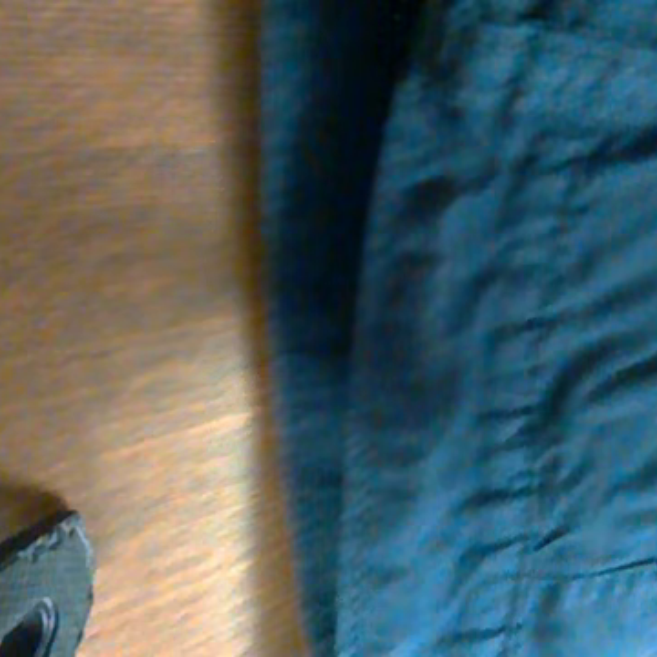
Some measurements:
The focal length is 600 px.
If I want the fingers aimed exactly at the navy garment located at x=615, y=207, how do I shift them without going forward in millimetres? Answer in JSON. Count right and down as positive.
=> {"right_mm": 54, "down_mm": -39}
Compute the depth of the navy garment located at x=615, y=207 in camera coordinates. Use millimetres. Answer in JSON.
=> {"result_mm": 133}
